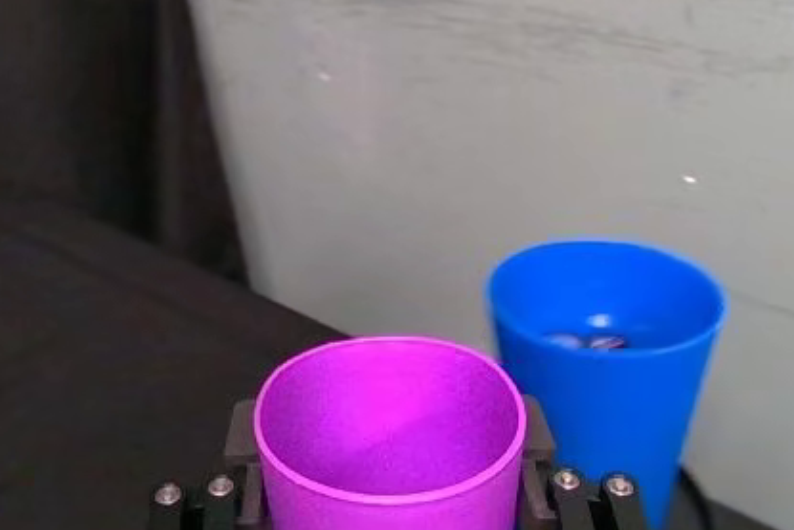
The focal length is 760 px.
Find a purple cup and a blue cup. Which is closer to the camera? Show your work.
Purple cup: at (391, 437), depth ≈ 16.8 cm
Blue cup: at (620, 404), depth ≈ 18.8 cm
Depths: 16.8 < 18.8
Closer: purple cup
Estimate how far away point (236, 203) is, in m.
1.061
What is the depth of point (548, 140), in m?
0.663
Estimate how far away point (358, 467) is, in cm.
16.8
